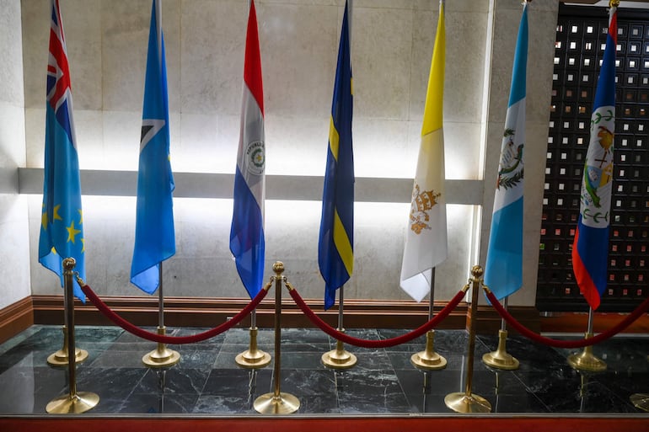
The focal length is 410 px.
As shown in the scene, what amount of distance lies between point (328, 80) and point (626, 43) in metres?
4.02

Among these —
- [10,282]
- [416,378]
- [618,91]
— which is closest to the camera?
[416,378]

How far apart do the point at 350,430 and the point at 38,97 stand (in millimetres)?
4888

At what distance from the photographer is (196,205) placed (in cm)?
493

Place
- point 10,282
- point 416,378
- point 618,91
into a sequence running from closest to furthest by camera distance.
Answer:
point 416,378
point 10,282
point 618,91

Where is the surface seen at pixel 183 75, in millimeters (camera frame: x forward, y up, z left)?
(4762, 1648, 1653)

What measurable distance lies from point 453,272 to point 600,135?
2185 millimetres

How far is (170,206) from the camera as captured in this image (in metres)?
3.84

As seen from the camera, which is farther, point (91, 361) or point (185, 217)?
point (185, 217)

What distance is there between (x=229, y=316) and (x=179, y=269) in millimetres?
850

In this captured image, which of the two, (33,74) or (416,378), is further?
(33,74)

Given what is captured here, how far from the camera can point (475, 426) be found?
2996mm

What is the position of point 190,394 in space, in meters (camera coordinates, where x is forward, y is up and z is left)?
(3.42, -1.50, 1.13)

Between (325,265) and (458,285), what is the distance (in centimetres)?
216

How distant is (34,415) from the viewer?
296cm

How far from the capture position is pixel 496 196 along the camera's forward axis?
13.6 ft

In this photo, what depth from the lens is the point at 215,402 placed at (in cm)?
331

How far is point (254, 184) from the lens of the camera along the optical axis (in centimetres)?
382

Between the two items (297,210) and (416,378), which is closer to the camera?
(416,378)

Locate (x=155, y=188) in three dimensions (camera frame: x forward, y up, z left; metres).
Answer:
(3.74, 0.26, 1.55)

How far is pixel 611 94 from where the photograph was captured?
3963 millimetres

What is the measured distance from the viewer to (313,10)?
4.75m

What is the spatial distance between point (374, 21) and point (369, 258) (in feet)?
9.35
